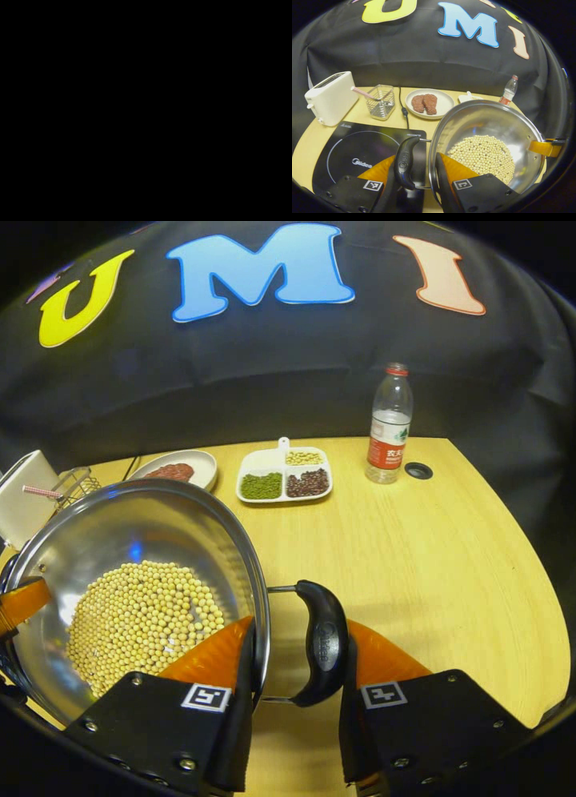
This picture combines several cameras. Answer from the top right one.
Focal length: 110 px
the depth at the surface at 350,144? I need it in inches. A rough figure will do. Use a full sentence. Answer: The estimated depth of the surface at 350,144 from the camera is 7 inches.
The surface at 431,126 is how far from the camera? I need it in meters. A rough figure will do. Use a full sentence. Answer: In camera coordinates, the surface at 431,126 has a depth of 0.36 meters.
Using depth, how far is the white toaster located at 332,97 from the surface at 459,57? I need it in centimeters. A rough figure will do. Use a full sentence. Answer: The estimated distance from the surface at 459,57 to the white toaster located at 332,97 is 62 centimeters.
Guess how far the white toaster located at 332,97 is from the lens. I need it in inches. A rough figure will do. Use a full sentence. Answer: The estimated depth of the white toaster located at 332,97 from the camera is 9 inches.
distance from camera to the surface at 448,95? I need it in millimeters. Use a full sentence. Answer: The range from the camera to the surface at 448,95 is 508 millimeters.
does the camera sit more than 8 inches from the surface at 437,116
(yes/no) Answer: Yes.
